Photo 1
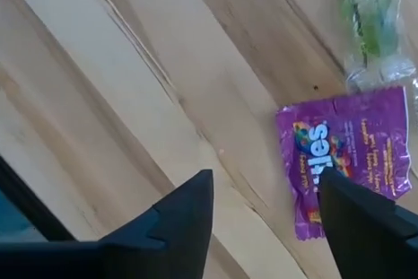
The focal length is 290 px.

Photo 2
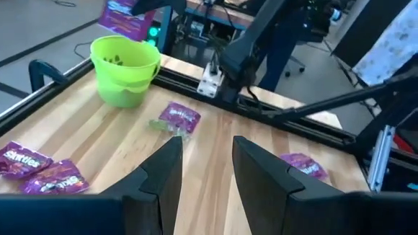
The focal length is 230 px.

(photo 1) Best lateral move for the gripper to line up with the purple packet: right.
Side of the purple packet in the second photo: left.
